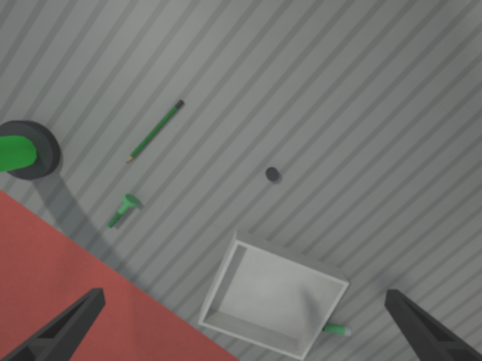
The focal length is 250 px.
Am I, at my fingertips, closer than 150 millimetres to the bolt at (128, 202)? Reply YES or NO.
NO

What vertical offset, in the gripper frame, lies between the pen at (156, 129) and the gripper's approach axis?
up 31 millimetres

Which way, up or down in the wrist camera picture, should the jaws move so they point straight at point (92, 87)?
up

